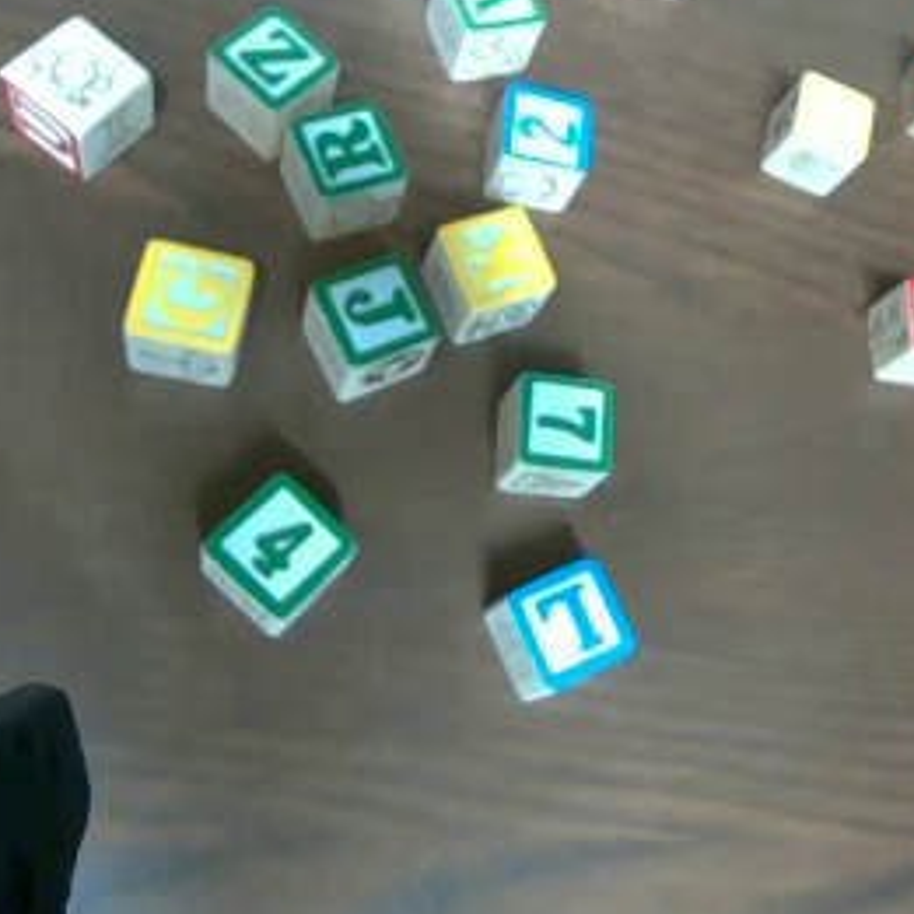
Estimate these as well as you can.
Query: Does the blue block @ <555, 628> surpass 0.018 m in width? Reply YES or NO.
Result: YES
